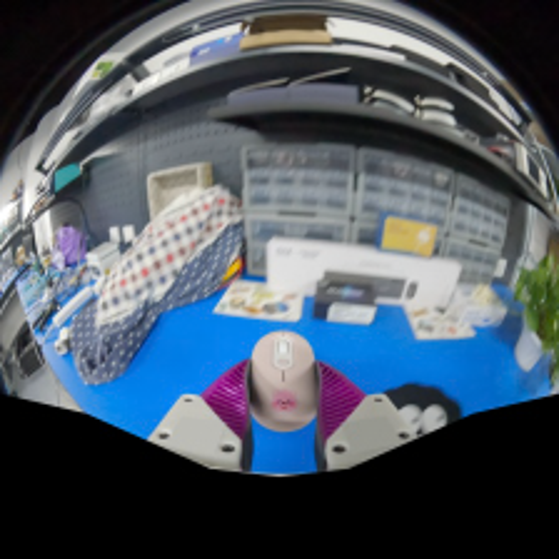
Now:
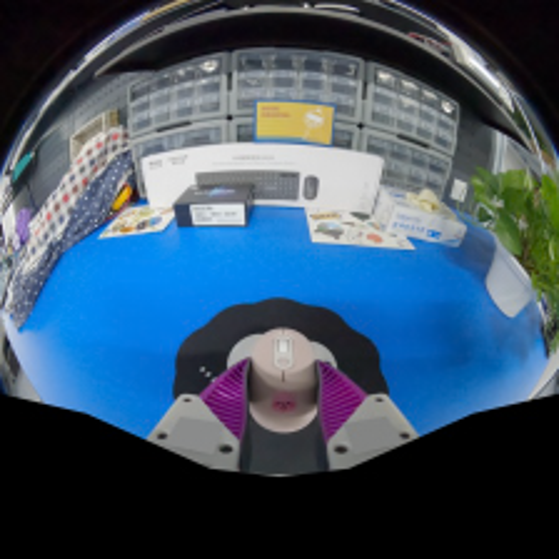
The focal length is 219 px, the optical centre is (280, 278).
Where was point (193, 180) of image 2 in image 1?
[321, 276]
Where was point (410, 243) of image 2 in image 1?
[472, 330]
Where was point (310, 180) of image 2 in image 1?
[412, 285]
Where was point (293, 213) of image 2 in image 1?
[397, 310]
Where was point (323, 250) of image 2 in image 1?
[426, 345]
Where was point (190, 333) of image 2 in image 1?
hidden
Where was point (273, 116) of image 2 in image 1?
[396, 232]
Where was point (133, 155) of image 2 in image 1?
[247, 230]
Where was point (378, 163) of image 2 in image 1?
[457, 269]
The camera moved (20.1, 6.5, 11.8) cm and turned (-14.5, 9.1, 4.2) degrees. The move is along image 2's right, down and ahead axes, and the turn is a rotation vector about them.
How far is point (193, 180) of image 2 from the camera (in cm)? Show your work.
Match in image 1: (321, 276)
Lens distortion: too large to triangulate
Depth by eye ~ 42.2 cm
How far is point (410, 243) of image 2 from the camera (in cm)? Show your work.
Match in image 1: (472, 330)
Lens distortion: too large to triangulate
Depth by eye ~ 38.9 cm
